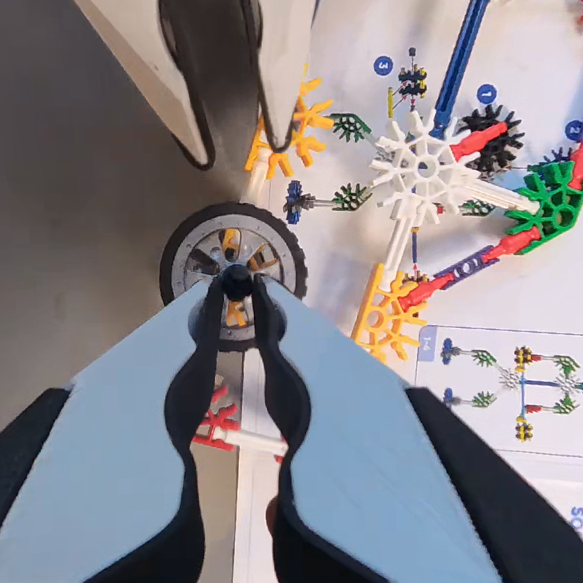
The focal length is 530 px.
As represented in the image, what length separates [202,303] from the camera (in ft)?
0.397

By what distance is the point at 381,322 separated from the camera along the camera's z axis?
194 mm

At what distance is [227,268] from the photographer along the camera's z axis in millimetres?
148

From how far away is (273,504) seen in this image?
0.203 m

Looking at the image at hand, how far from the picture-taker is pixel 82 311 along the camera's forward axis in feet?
0.686

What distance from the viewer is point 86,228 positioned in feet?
0.687

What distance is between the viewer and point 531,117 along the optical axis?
0.206m

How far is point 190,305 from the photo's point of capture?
0.384ft

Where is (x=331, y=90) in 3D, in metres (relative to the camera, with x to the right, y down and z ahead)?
(0.013, -0.073, 0.207)

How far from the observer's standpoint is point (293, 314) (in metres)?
0.117
